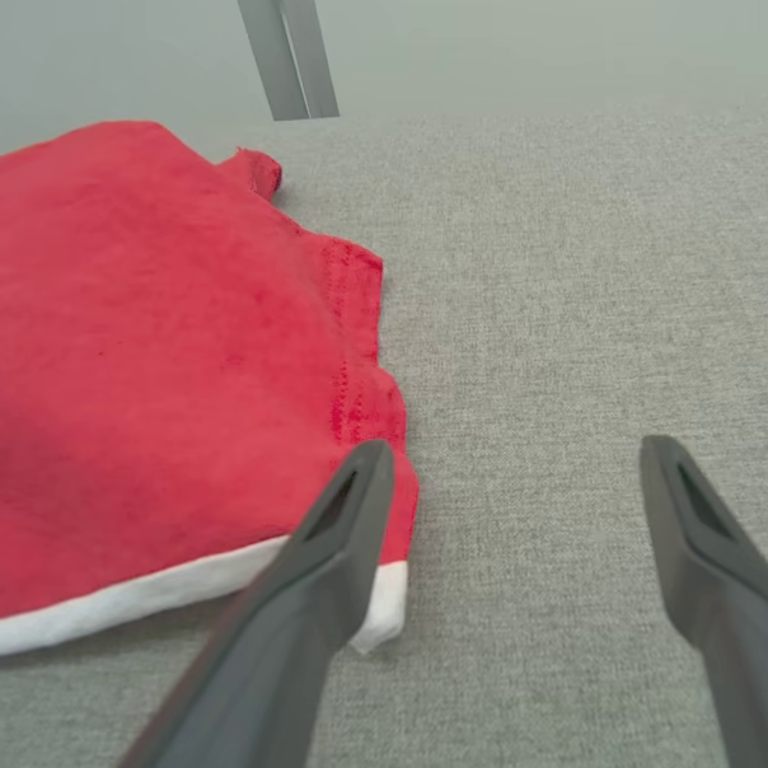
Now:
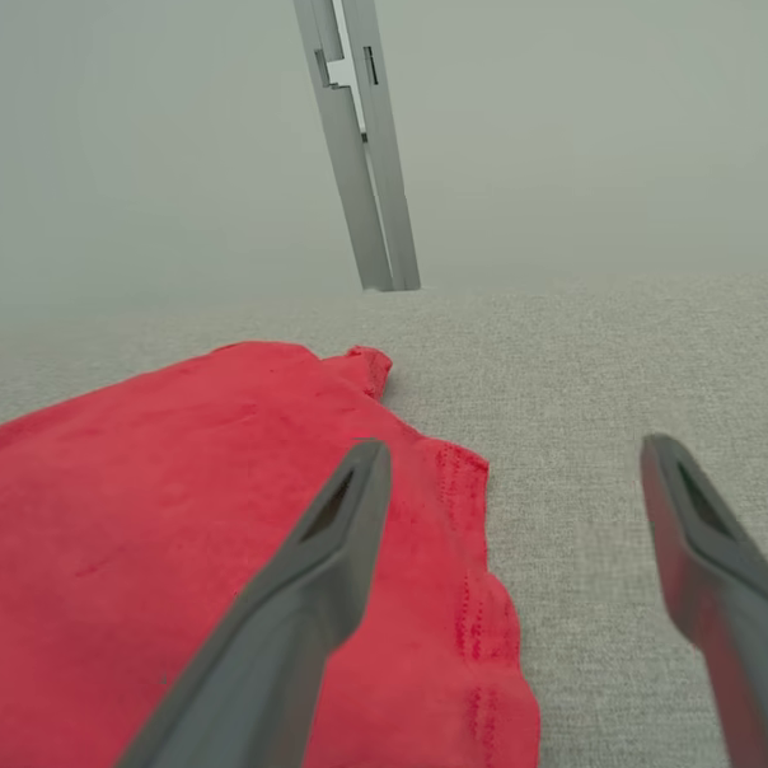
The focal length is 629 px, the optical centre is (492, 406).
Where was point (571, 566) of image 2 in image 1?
[470, 360]
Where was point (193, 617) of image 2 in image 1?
[16, 397]
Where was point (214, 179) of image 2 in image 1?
[100, 8]
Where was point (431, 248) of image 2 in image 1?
[355, 91]
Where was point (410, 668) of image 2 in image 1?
[268, 441]
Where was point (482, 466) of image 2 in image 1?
[376, 264]
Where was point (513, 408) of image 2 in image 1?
[419, 216]
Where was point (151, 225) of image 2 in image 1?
[34, 66]
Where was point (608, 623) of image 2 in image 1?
[506, 411]
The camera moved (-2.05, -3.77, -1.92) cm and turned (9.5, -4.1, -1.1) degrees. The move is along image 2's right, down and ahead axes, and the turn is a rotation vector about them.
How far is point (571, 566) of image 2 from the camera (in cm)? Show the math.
Same point in image 1: (470, 360)
Lens distortion: small
Without the rotation = (470, 360) rotated by (-9.5, 4.1, 1.1) degrees = (515, 465)
Disparity in y = 465 - 566 = -101 px
Pixels from centre = 465 - 406 = 59 px
Depth = (focal length * move down - pixels from centre * move ahead) / disparity = (629 * (-3.77) - 59 * (-1.92)) / (-101) = (-2371.33 - (-113.28)) / (-101) = -2258.05 / (-101) = 22.4 cm
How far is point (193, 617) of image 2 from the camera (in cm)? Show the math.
Same point in image 1: (16, 397)
Lens distortion: too large to triangulate
Depth ≈ 17.3 cm
